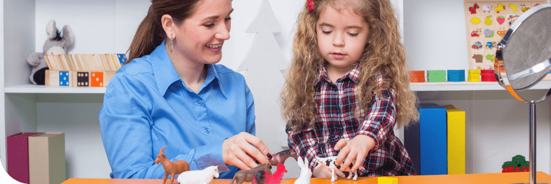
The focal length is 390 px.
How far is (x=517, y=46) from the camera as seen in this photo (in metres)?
0.58

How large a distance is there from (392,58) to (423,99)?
31.7 inches

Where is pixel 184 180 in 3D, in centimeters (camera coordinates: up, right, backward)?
(-15, -16, -67)

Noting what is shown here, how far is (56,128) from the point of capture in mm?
1936

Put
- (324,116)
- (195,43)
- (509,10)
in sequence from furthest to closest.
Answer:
(509,10), (324,116), (195,43)

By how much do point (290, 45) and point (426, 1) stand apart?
0.68 m

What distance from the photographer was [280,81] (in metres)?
1.83

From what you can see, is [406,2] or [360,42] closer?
[360,42]

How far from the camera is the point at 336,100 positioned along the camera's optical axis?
120 centimetres

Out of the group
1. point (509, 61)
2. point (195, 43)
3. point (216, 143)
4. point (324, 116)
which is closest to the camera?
point (509, 61)

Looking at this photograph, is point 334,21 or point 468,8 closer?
point 334,21

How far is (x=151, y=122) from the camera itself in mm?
1017

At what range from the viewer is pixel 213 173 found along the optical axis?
69 centimetres

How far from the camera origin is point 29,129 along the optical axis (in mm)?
1829

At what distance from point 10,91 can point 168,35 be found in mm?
952

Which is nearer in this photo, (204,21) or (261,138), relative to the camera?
(204,21)

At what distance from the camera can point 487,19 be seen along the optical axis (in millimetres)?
1822

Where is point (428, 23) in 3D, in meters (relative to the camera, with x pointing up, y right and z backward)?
(0.33, 0.73, -1.87)

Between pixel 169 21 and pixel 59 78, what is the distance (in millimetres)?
941

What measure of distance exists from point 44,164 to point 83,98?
0.39 meters

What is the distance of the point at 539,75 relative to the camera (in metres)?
0.64

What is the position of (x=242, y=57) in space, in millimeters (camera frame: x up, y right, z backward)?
(163, -160, -1880)

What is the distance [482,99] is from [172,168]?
1743mm
